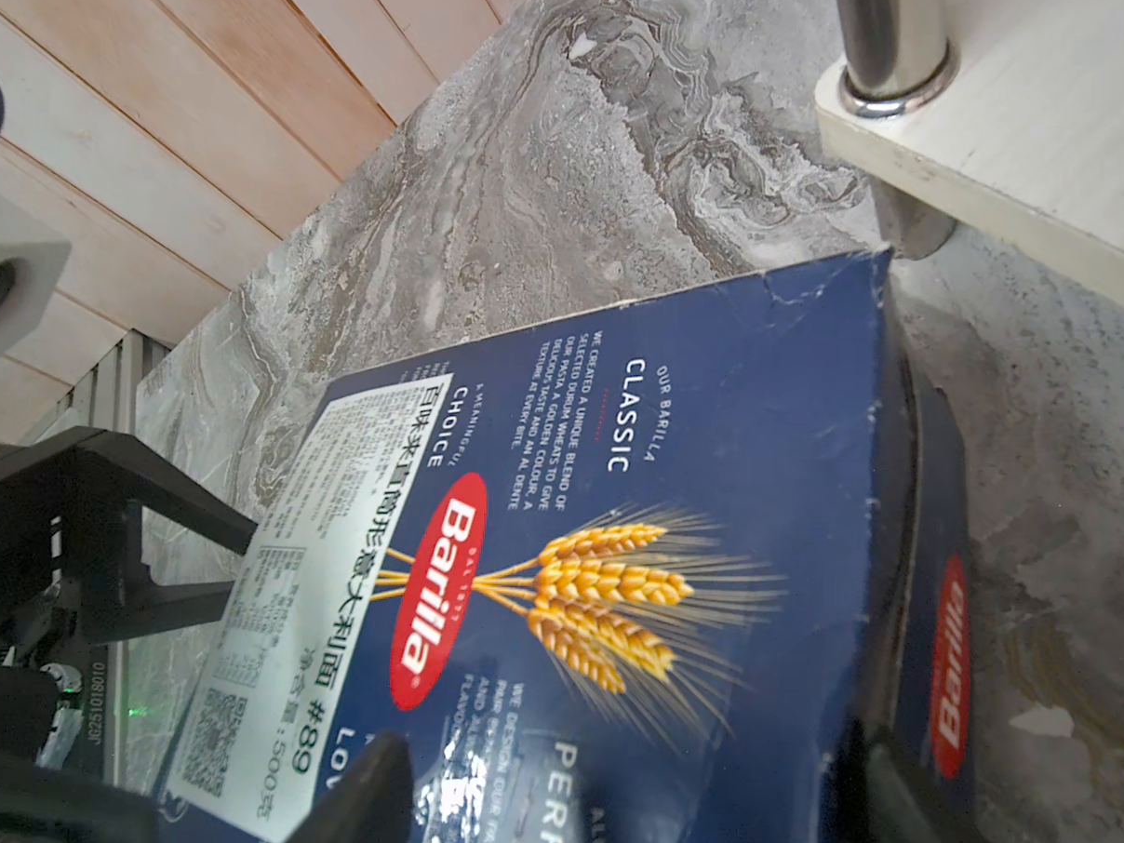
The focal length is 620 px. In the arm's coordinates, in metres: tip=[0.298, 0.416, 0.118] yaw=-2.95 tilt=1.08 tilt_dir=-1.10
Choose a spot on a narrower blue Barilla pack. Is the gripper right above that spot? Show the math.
Narrower blue Barilla pack: pixel (611, 545)
Going straight down, the gripper lands at: (650, 772)
Offset right in the picture ~ -0.009 m
Offset up in the picture ~ 0.038 m
Picture right, in the arm's axes = (cos(yaw), sin(yaw)) = (cos(-2.95), sin(-2.95)) = (-0.982, -0.190)
Picture up, in the arm's axes = (-sin(yaw), cos(yaw)) = (0.190, -0.982)
Move = offset right * picture right + offset up * picture up = -0.009 * (-0.982, -0.190) + 0.038 * (0.190, -0.982) = (0.016, -0.036) m
Goal = tip + move = (0.298, 0.416) + (0.016, -0.036) = (0.314, 0.380) m
Length of the move = sqrt(0.016**2 + (-0.036)**2) = 0.039 m
Lined up (within 0.02 m)? 0.039 >= 0.02, so no
